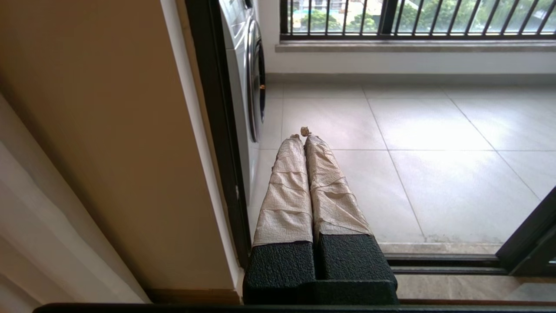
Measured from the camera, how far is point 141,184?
2.055 ft

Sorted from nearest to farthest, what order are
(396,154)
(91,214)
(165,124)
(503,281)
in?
(165,124) < (91,214) < (503,281) < (396,154)

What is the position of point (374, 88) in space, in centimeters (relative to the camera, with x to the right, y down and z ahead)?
(67.4, -52.0, 201.5)

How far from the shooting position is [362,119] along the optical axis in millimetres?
1769

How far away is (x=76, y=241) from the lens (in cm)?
63.6

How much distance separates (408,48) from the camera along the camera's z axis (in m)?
1.979

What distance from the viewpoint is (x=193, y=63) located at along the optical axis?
51.8 centimetres

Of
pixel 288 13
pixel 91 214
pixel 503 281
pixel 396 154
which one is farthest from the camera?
pixel 288 13

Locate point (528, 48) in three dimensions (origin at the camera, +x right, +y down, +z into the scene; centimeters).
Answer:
(169.3, -77.3, 191.0)

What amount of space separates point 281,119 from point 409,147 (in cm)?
77.1

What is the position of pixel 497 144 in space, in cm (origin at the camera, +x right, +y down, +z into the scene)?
(122.6, -9.7, 157.8)

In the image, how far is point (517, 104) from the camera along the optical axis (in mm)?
1837

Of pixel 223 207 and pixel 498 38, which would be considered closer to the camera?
pixel 223 207

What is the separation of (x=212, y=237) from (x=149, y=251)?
212 millimetres

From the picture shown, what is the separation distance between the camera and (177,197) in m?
0.644

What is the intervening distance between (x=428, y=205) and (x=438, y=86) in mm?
1125

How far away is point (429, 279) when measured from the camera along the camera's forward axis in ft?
3.220

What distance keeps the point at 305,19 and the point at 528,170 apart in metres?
1.687

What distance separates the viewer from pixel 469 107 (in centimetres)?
181.9

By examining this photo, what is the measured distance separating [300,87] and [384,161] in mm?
874

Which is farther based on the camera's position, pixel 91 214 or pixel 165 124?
pixel 91 214

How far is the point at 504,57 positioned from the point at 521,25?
10.24 inches

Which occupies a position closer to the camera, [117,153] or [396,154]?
[117,153]
